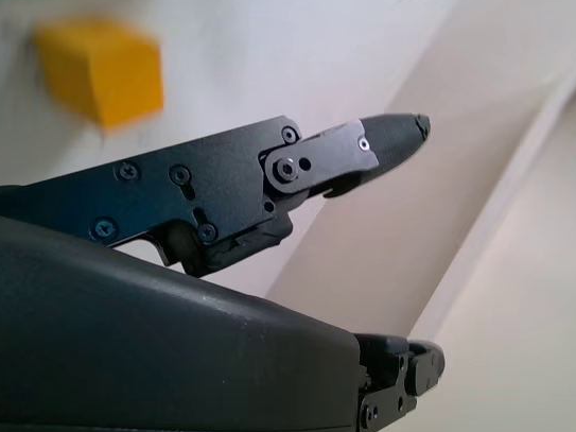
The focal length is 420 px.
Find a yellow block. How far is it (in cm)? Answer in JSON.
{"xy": [102, 70], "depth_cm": 22.4}
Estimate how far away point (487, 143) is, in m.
0.744
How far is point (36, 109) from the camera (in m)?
0.253
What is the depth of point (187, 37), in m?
0.319
